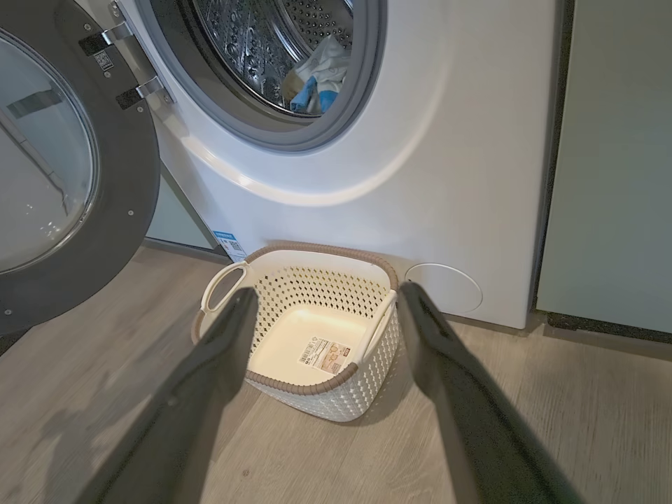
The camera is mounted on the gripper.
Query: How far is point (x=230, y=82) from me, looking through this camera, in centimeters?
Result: 50.4
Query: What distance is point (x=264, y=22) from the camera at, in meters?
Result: 0.616
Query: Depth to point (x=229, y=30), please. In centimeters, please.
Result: 55.4
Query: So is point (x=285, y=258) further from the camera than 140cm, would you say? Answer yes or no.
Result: No
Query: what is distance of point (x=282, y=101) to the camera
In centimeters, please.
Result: 55.7
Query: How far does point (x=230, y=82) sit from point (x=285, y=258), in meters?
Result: 0.297
